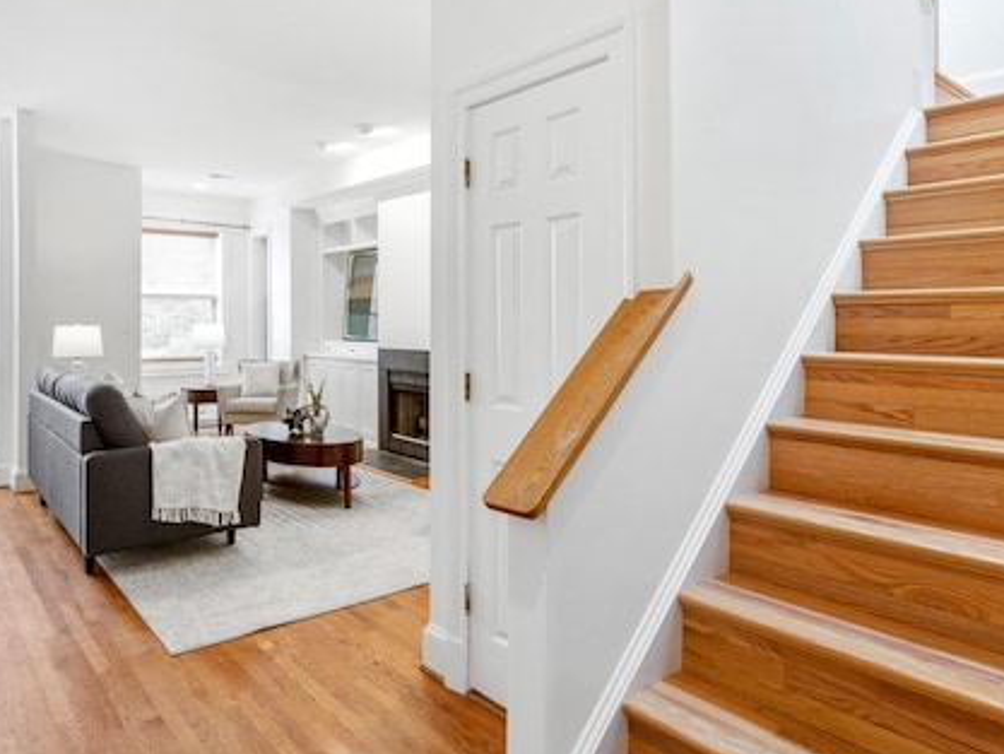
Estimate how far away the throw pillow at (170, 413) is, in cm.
391.3
